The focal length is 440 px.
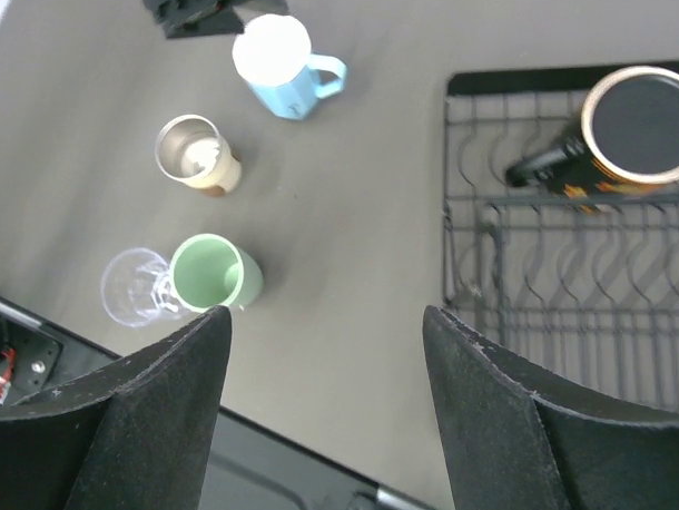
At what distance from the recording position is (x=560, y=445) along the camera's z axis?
0.198ft

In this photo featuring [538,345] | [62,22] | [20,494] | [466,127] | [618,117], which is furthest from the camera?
[62,22]

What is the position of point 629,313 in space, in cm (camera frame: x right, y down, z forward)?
(30.3, 6.1, 45.3)

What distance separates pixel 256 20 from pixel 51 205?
38.4 cm

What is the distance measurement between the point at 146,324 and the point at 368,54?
1.467ft

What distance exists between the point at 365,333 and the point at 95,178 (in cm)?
42.4

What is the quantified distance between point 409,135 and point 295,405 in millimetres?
352

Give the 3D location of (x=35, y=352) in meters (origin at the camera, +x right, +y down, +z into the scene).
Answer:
(-0.392, 0.125, 0.552)

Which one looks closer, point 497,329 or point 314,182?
point 497,329

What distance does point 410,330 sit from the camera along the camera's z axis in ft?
1.645

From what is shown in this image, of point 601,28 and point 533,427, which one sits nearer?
point 533,427

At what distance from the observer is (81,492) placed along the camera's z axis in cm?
6.2

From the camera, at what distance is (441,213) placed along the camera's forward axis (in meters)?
0.516

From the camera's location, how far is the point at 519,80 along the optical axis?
47.4 cm

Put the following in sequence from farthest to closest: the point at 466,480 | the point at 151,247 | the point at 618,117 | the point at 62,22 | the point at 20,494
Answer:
the point at 62,22 > the point at 151,247 > the point at 618,117 > the point at 466,480 > the point at 20,494

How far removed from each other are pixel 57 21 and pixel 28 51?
0.063 meters

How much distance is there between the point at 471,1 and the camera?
1.803 feet

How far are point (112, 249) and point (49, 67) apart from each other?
0.305m

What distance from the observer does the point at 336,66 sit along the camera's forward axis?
458mm

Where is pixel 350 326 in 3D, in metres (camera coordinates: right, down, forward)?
(0.012, 0.084, 0.512)

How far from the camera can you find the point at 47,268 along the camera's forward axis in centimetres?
58.3

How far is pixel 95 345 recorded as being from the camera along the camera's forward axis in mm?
557

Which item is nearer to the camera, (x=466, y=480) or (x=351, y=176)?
(x=466, y=480)
